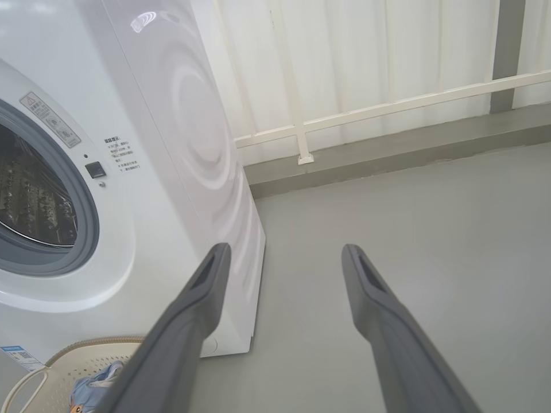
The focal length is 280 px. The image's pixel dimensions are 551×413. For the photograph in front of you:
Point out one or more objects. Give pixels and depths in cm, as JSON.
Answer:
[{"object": "white railing", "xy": [427, 97], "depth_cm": 120.6}]

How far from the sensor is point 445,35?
3.648ft

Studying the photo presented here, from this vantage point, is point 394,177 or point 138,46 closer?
point 138,46

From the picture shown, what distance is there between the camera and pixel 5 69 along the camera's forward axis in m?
0.35

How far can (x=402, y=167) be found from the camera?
1.19 meters

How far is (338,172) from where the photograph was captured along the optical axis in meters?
1.23

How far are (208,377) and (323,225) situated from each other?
0.60 m

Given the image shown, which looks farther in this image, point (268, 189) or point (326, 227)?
point (268, 189)

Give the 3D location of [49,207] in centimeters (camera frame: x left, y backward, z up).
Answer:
(47.9, -59.1, -0.3)

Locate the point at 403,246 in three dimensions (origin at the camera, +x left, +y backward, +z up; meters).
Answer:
(-0.361, -0.789, -0.115)

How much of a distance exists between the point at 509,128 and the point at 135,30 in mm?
1349

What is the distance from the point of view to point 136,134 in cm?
36.8

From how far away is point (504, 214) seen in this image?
0.80 metres

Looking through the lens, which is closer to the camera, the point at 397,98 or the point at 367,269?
the point at 367,269

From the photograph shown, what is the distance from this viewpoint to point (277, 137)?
52.19 inches

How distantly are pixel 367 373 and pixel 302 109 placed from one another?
3.620 ft

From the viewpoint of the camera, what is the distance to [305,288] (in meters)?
0.75

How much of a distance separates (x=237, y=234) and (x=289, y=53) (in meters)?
0.90
